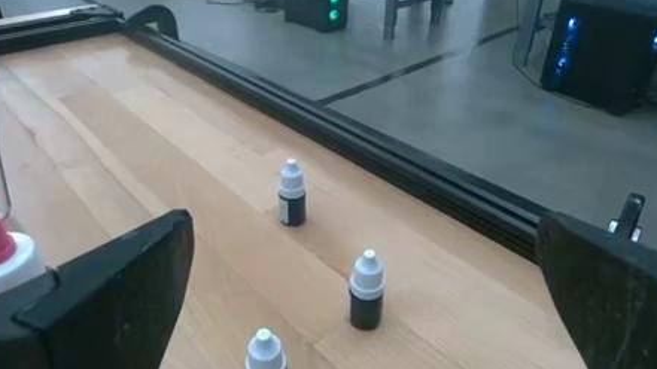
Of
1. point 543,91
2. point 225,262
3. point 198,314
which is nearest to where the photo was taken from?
point 198,314

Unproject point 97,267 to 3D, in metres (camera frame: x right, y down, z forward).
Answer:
(-0.037, 0.013, 0.076)

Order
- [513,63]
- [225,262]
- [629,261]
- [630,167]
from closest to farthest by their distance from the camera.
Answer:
[629,261] → [225,262] → [630,167] → [513,63]

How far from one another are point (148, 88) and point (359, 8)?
9.385ft

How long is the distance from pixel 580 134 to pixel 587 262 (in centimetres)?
194.3

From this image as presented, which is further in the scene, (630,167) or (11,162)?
(630,167)

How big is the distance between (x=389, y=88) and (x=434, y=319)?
192.2cm

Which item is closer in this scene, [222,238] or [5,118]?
[222,238]

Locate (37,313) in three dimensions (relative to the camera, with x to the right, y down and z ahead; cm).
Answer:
(-3.8, 1.7, 6.2)

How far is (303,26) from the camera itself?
9.349 ft

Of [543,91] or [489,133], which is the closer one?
[489,133]

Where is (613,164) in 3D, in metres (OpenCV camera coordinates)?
(0.958, -0.069, 1.633)

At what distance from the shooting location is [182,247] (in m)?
0.10

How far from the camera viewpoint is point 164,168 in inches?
15.32

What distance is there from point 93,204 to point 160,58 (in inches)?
12.68

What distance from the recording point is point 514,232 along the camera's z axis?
0.31 metres

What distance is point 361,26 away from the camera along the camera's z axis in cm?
285.2

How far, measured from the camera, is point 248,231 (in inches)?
12.83

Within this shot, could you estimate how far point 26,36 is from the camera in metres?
0.64

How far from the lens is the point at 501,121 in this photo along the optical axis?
6.139ft

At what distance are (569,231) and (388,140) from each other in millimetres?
315

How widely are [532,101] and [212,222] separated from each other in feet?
6.47

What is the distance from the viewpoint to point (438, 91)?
6.889 ft
